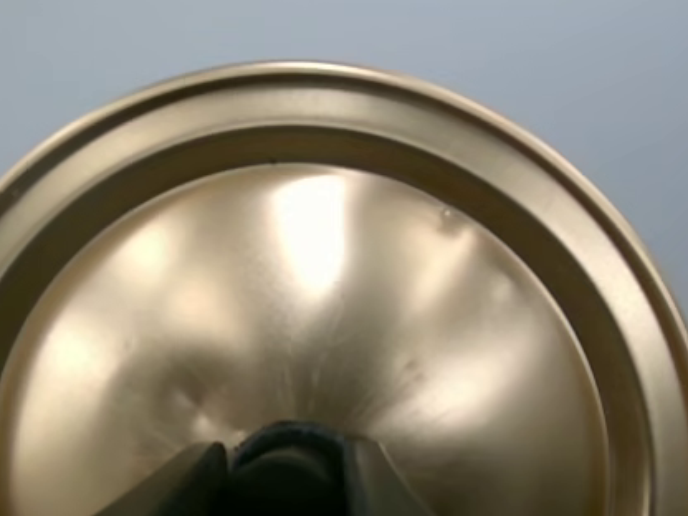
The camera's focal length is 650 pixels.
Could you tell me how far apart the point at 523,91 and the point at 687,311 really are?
0.195 m
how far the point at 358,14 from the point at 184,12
0.105 m
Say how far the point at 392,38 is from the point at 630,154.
0.175 m
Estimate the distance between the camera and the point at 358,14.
0.406 m
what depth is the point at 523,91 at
0.421 m
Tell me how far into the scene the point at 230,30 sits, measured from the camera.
0.401 m
